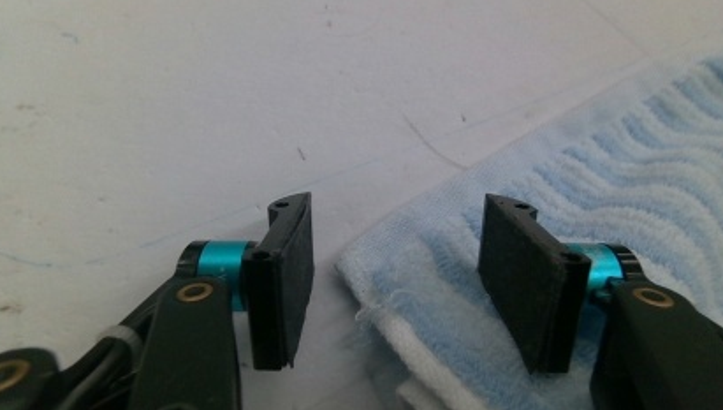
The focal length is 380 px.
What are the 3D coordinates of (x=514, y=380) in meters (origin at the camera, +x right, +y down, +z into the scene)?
(0.032, 0.037, 0.080)

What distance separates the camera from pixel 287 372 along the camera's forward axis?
92 mm

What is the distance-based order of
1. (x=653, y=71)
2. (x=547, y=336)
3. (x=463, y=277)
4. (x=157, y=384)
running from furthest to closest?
(x=653, y=71) → (x=463, y=277) → (x=547, y=336) → (x=157, y=384)

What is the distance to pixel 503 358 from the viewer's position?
8.3 centimetres

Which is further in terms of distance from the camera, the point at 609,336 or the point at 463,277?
the point at 463,277

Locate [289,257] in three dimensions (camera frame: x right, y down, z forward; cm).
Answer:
(-1.4, 1.0, 7.2)

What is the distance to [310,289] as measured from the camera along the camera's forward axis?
0.10 metres

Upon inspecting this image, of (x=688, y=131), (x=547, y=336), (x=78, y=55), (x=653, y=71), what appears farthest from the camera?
(x=653, y=71)

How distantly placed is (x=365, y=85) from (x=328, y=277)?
0.268 feet

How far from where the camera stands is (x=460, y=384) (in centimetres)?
7.9

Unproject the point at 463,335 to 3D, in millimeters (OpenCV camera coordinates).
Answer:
(23, 29, 85)

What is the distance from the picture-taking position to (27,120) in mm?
116

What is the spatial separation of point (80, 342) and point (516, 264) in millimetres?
101

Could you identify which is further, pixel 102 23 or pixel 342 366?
pixel 102 23

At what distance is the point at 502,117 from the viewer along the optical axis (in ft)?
0.49

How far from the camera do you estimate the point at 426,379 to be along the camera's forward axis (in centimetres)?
7.9

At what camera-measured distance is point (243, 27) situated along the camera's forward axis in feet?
0.50

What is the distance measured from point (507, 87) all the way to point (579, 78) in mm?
40

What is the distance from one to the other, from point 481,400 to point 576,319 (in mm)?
26

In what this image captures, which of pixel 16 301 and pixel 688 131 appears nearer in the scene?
pixel 16 301

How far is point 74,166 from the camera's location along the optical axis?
11.1 centimetres

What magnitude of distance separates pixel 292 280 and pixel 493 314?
0.05 metres

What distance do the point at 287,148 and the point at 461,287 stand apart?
0.232 feet
